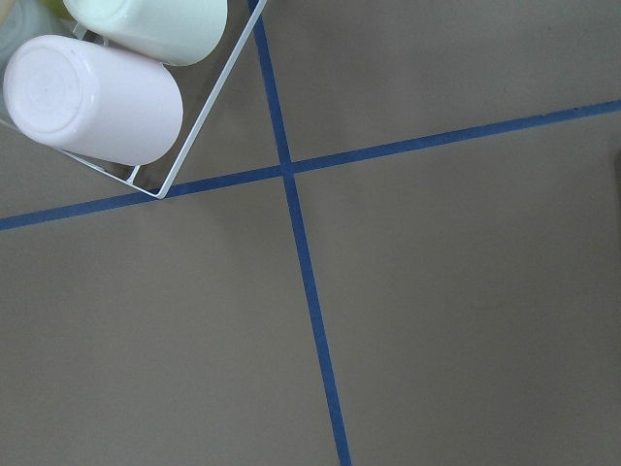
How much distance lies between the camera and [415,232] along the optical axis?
1.300ft

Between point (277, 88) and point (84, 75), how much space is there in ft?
0.645

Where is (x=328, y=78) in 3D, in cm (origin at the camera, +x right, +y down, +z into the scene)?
(1.6, -14.0, 40.2)

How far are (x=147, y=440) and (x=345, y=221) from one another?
25.2 cm

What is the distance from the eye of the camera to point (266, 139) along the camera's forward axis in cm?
39.9

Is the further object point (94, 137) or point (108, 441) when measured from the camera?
point (108, 441)

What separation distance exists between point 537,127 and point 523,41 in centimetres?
8.0

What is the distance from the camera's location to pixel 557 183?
401 millimetres

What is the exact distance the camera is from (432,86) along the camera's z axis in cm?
40.3

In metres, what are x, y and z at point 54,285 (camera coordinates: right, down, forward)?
(-0.221, 0.043, 0.388)

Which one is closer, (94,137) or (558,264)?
(94,137)

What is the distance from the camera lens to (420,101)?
40.2 cm

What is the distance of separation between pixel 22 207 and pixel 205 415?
24.0 centimetres

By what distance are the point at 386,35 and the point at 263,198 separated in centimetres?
18.4

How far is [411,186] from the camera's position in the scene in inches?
15.68

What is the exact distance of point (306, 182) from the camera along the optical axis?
0.397 m

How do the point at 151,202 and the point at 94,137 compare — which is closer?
the point at 94,137

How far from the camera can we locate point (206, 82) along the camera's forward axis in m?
0.398

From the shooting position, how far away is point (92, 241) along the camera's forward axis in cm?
39.1

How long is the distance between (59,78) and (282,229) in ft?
0.683

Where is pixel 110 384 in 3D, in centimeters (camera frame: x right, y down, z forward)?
(-17.1, 12.7, 38.4)
